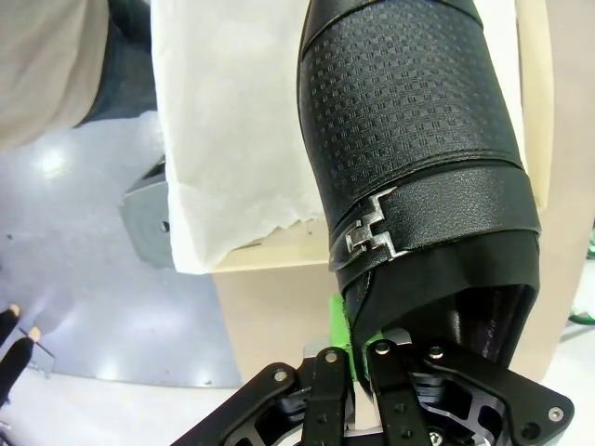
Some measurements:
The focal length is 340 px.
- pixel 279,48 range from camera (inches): 12.8
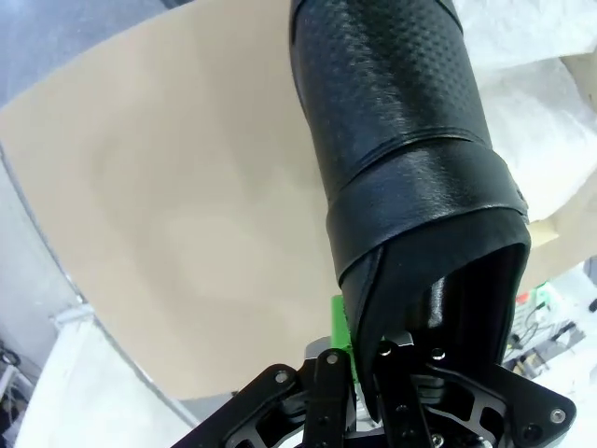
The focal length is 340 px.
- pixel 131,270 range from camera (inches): 17.0
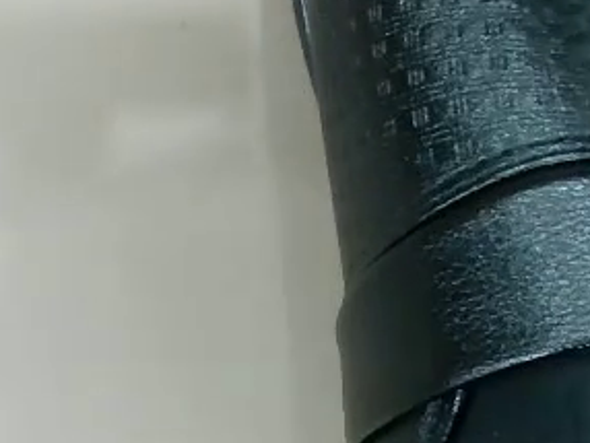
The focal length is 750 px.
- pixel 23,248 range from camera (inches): 6.3
